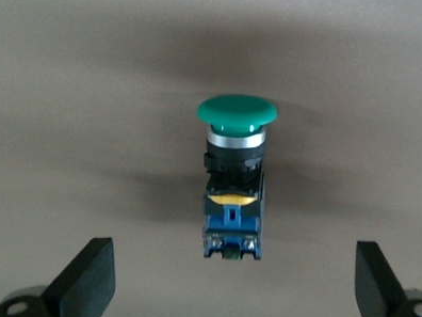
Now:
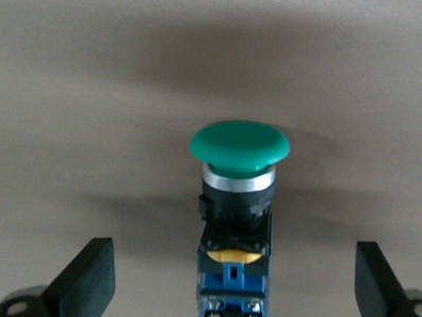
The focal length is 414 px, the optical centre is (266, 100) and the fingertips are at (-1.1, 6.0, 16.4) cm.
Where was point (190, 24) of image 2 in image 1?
[195, 16]
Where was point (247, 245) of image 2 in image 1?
[243, 191]
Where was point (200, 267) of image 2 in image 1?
[206, 210]
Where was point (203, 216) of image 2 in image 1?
[207, 169]
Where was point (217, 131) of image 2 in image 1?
[219, 101]
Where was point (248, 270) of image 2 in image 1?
[244, 212]
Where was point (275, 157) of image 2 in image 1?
[266, 119]
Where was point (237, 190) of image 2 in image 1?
[234, 146]
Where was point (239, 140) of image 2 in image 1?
[236, 106]
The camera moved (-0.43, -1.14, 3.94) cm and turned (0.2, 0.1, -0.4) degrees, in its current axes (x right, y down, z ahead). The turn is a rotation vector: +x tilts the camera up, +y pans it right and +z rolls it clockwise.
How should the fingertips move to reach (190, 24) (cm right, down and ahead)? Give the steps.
Same point in image 1: (195, 16)
Lens distortion: small
Without the rotation = (195, 16) rotated by (-0.2, -0.1, 0.4) degrees = (195, 17)
Shift in y = 17 - 24 = -7 px, too small to triangulate
Estimated depth ~ 16.9 cm
Right of the camera = (x - centre x) * depth / focal length = (190 - 266) * 16.9 / 414 = -3.1 cm
Down from the camera = (y - centre y) * depth / focal length = (24 - 100) * 16.9 / 414 = -3.1 cm
From the fingertips = (right, down, depth) - fingertips = (-3.1, -3.1, 16.9) - (-1.1, 6.0, 16.4) = (-2.0, -9.1, 0.5) cm
Would the fingertips close on that exact spot? no
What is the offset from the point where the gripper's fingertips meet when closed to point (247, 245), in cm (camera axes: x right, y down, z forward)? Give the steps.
Same point in image 1: (243, 191)
Lens distortion: small
Without the rotation = (243, 191) rotated by (-0.2, -0.1, 0.4) degrees = (242, 192)
Shift in y = 192 - 245 = -53 px
Pixels from centre = 192 - 100 = 92 px
Depth = (focal length * move down - pixels from centre * move ahead) / shift = (414 * (-1.14) - 92 * 3.94) / (-53) = (-471.96 - 362.48) / (-53) = -834.44 / (-53) = 15.7 cm
Right of the camera = (x - centre x) * depth / focal length = (247 - 266) * 15.7 / 414 = -0.7 cm
Down from the camera = (y - centre y) * depth / focal length = (245 - 100) * 15.7 / 414 = 5.5 cm
From the fingertips = (right, down, depth) - fingertips = (-0.7, 5.5, 15.7) - (-1.1, 6.0, 16.4) = (0.4, -0.5, -0.7) cm
Would the fingertips close on that exact spot? yes
